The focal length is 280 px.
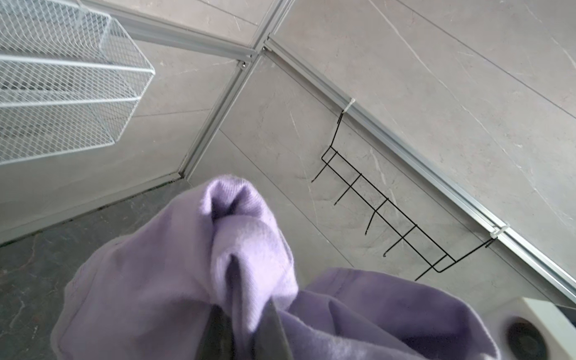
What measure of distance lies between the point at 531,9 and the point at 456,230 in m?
0.413

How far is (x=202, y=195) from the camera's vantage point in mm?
98

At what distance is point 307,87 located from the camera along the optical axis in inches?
28.25

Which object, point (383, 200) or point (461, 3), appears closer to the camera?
point (461, 3)

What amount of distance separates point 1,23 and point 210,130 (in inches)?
23.49

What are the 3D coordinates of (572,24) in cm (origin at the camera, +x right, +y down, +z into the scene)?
(47.8, -25.2, 53.5)

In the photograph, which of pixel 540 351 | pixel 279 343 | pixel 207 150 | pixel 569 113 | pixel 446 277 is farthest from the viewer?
pixel 207 150

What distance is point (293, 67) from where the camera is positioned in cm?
70.2

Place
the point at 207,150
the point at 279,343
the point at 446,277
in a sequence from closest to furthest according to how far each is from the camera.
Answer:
the point at 279,343
the point at 446,277
the point at 207,150

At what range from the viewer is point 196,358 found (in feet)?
0.223

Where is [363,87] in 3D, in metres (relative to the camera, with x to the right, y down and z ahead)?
(0.171, -0.207, 0.675)

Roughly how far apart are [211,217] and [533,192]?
2.322ft

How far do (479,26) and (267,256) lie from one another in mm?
680

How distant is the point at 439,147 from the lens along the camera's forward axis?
25.59 inches

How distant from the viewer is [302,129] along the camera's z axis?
74.9 cm

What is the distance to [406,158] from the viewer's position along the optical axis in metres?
0.654

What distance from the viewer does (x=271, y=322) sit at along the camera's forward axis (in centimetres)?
8.3

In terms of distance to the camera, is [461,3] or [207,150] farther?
[207,150]

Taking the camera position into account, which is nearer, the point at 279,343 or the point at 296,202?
the point at 279,343

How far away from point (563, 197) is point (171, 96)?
78.6cm

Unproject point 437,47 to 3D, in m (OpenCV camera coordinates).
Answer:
(0.302, -0.259, 0.607)

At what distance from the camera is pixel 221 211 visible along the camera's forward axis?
9.9 centimetres

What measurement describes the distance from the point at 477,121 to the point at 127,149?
2.442 ft
